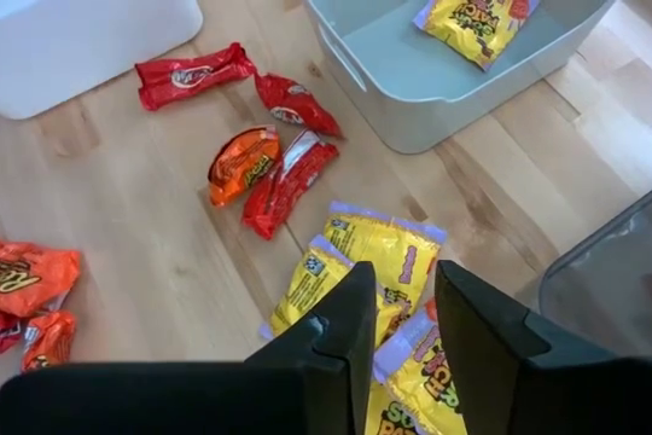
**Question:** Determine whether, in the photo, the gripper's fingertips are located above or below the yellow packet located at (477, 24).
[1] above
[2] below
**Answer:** 2

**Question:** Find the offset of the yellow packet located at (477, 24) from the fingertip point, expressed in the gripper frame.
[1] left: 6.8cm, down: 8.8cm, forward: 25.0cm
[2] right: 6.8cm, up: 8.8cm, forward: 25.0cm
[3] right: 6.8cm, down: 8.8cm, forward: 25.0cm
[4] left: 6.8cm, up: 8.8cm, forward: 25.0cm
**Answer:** 2

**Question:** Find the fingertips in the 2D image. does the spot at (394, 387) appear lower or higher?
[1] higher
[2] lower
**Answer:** 2

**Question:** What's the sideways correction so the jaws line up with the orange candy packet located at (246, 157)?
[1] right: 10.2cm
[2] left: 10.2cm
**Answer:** 2

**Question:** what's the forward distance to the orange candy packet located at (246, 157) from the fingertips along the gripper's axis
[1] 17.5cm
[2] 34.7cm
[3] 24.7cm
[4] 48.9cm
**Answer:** 1

